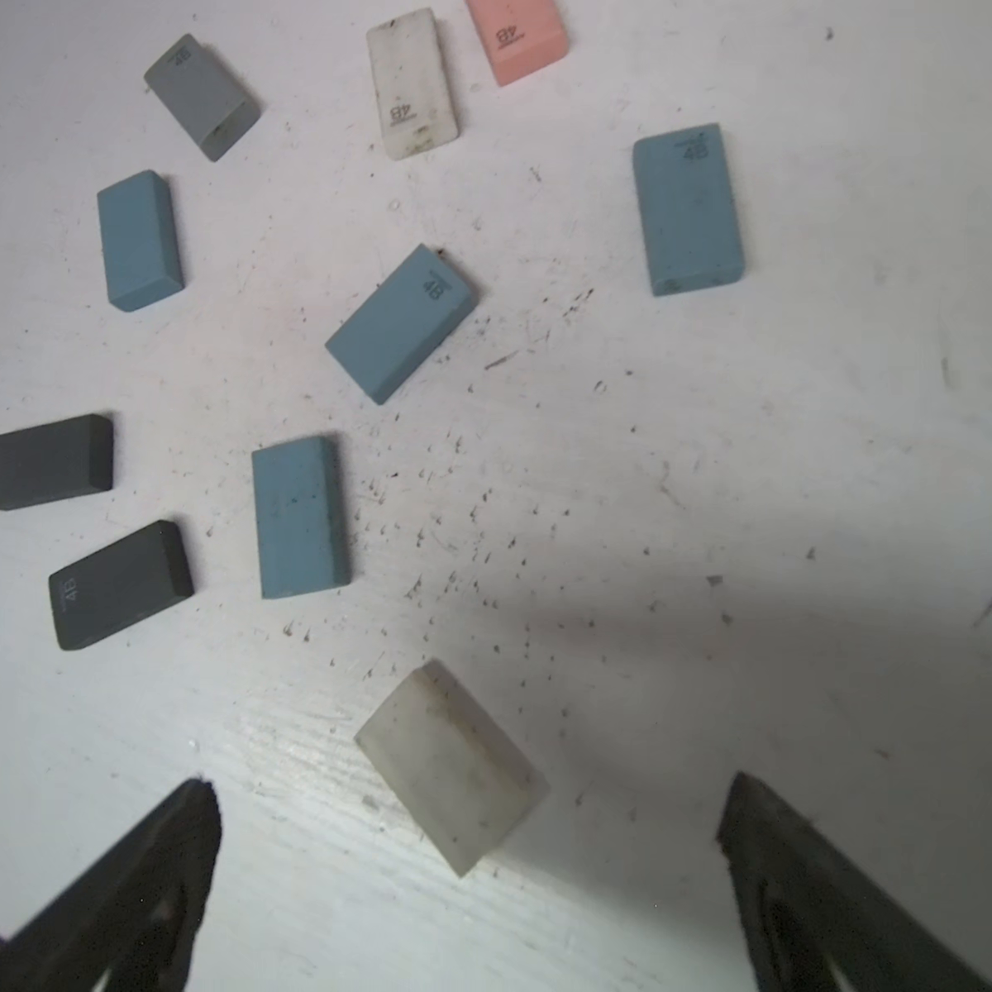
Along the gripper's pointing direction, the blue eraser at x=682, y=167 lies ahead of the fingertips by 125 mm.
The sideways correction needed to align the end effector with the blue eraser at x=682, y=167 is 62 mm right.
The horizontal and vertical correction to target the white eraser at x=407, y=53 is 23 mm left and 128 mm up.
The gripper is lined up with the black eraser at x=48, y=463 once it moves 147 mm left and 10 mm up.
Seen from the wrist camera, the pink eraser at x=527, y=32 is offset from the fingertips by 18 mm right.
The remaining forward travel before the fingers are even with the pink eraser at x=527, y=32 is 164 mm.
Moving straight along its axis, the tool tip reaches the level of the black eraser at x=48, y=463 after 112 mm.
